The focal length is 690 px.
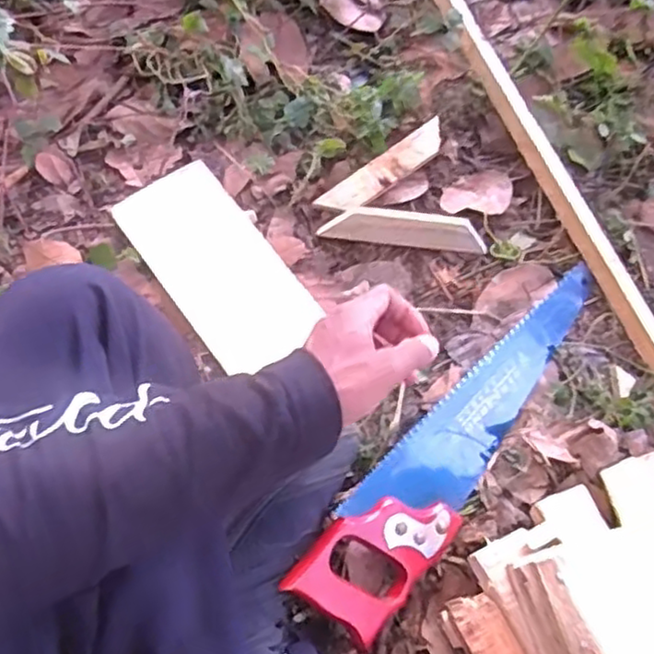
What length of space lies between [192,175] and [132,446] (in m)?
0.407

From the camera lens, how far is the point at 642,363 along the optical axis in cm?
65.2

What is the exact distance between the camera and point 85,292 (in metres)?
0.432

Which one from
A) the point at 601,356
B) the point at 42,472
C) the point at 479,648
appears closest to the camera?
the point at 42,472

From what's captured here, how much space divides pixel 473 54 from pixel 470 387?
0.401m

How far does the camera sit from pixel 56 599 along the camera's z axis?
1.196 ft

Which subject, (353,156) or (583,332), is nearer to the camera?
(583,332)

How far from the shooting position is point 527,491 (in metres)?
0.590

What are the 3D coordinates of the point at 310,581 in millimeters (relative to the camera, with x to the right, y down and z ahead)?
(-12, 189, 511)

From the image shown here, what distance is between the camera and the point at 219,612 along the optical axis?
44.7cm

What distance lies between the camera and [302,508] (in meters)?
0.529

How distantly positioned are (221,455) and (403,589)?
0.238 m

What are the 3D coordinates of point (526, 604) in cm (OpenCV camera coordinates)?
(14.9, 20.8, 51.4)

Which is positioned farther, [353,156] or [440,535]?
[353,156]

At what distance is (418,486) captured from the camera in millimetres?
574

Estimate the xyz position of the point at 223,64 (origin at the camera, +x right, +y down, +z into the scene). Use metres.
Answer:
(-0.112, -0.284, 0.743)

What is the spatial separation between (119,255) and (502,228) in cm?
39.1

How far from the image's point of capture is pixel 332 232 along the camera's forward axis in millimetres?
700

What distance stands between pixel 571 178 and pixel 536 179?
0.116 ft

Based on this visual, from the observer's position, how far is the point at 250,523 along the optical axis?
520 millimetres

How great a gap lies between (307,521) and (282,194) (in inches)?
13.91

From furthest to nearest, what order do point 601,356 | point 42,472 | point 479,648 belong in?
point 601,356, point 479,648, point 42,472

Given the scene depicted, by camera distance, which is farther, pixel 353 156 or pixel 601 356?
pixel 353 156
